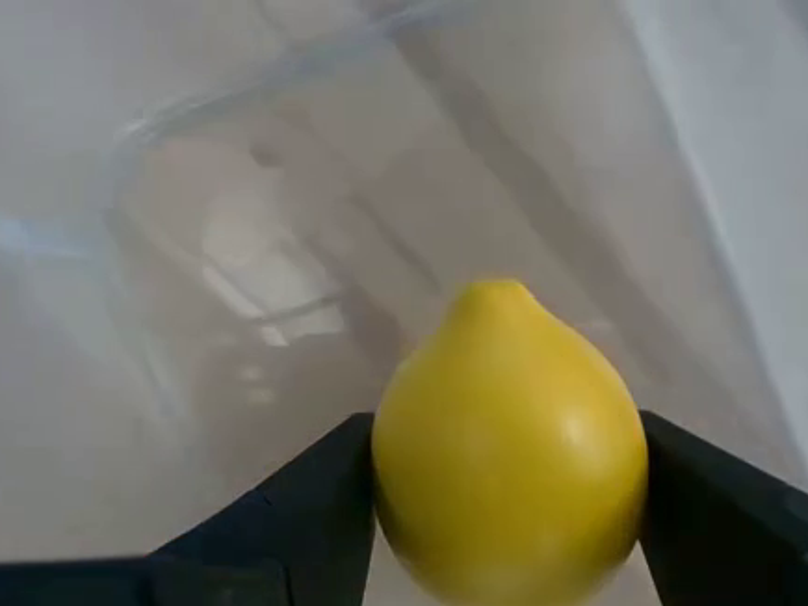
Looking at the image, the tupperware is positioned relative to the yellow lemon in this vertical direction: up.
The yellow lemon, as compared with the tupperware, is found further to the right in the image.
In distance from the camera, the tupperware compared with the yellow lemon is farther.
